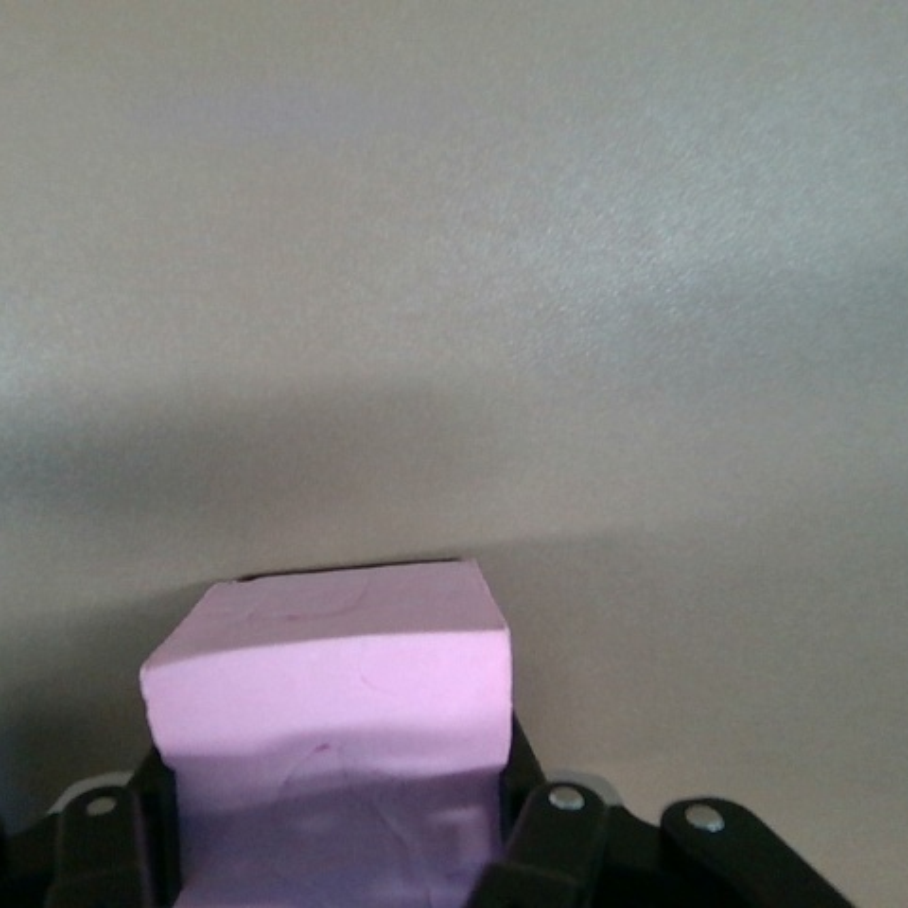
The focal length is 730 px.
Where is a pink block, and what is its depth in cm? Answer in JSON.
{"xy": [330, 708], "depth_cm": 12.2}
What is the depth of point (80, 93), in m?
0.17
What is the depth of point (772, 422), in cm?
18.1
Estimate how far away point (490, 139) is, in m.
0.17
